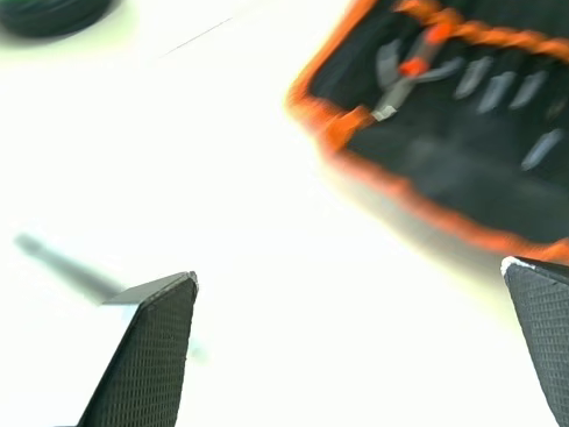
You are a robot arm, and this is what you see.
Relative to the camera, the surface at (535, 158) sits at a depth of 19 centimetres.
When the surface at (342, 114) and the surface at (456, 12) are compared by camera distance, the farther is the surface at (456, 12).
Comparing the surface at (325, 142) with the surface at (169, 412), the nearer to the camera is the surface at (169, 412).
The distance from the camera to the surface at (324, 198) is 19 centimetres.
